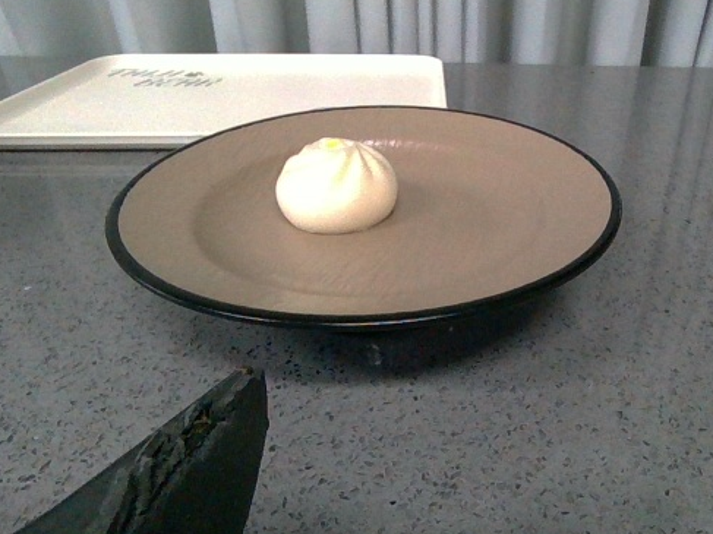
| camera-to-plate located at (505, 211) distance | 29 centimetres |
| lateral correction for the plate located at (505, 211) | right |
